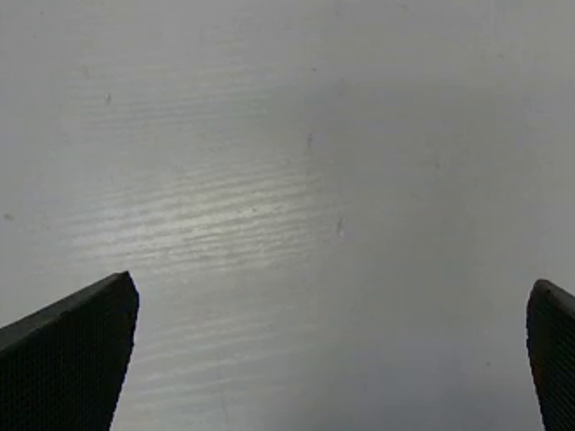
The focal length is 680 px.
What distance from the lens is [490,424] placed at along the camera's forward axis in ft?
0.929

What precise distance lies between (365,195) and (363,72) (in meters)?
0.056

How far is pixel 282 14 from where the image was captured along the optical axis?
306 millimetres

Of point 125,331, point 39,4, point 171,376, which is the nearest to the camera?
point 125,331

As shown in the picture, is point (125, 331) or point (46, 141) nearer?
point (125, 331)

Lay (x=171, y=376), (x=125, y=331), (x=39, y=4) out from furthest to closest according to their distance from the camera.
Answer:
1. (x=39, y=4)
2. (x=171, y=376)
3. (x=125, y=331)

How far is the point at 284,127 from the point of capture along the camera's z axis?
30.1cm

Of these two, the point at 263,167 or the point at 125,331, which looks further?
the point at 263,167

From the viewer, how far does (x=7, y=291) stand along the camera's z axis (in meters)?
0.296

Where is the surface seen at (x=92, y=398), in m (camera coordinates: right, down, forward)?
(-0.036, 0.034, 0.131)

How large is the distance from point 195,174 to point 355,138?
7.1 centimetres

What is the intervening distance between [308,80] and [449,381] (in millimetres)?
145

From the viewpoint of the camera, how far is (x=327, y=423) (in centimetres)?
28.6

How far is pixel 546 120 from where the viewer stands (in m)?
0.297

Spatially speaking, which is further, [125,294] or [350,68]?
[350,68]

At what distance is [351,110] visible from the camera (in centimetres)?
30.1

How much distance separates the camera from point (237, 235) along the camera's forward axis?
0.971 feet

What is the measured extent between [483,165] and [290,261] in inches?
3.74

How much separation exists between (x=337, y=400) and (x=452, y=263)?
7.6cm

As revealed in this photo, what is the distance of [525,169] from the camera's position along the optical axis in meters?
0.295

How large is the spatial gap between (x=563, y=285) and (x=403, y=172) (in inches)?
3.39

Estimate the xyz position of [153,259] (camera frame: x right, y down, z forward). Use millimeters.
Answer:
(-56, 19, 296)

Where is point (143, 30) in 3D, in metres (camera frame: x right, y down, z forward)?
(-0.063, -0.082, 0.307)
